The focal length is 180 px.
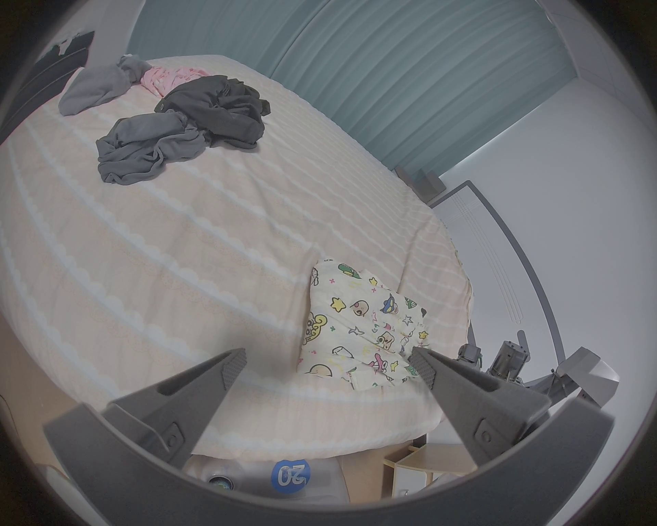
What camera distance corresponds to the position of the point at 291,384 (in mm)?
198

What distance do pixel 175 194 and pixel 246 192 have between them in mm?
123

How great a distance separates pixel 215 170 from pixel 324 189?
0.903ft

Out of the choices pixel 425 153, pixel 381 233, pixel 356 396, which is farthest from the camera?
pixel 425 153

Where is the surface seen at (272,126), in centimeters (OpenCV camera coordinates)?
(-17.7, -44.0, 46.9)

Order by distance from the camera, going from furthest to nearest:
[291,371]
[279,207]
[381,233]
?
1. [381,233]
2. [279,207]
3. [291,371]

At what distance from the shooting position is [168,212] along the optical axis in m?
0.19

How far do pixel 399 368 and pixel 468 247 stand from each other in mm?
1097

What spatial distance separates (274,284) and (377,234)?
15.37 inches

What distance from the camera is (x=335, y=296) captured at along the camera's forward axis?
0.25m

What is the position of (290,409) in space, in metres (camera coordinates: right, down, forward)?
(-0.048, 0.185, 0.181)

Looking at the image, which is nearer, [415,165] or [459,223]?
[459,223]

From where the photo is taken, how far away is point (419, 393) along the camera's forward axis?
334mm

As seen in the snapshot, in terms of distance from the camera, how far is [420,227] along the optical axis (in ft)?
2.63

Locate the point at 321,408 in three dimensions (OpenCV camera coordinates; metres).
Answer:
(-0.010, 0.203, 0.205)

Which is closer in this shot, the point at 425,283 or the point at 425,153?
the point at 425,283

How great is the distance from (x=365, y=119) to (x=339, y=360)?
1.62m

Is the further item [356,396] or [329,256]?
[329,256]

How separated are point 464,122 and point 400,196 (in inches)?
43.57

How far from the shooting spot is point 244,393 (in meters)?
0.16

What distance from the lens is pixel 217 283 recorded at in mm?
202

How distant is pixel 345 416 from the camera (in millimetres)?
217

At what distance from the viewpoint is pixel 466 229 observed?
1.03 meters
